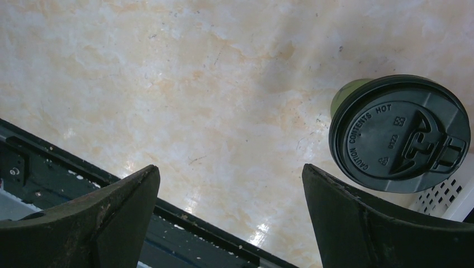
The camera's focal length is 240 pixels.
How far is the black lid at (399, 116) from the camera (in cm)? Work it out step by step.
Physical size ~ 8.5 cm
Opposite edges: (399, 75), (399, 192)
Size in pixels = 192 - 75 = 117 px
Depth = focal length * physical size / size in pixels = 240 * 8.5 / 117 = 17.4 cm
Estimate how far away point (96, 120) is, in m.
0.363
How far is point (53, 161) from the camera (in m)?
0.408
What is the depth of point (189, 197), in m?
0.374
